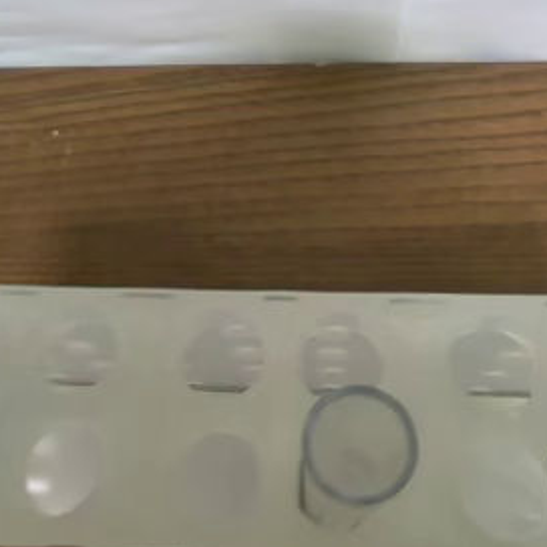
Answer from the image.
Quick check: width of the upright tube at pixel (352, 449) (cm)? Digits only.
2.2
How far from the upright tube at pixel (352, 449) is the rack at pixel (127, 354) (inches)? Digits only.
2.0
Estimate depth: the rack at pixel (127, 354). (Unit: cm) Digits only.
14.3
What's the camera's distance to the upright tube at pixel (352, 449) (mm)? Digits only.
133
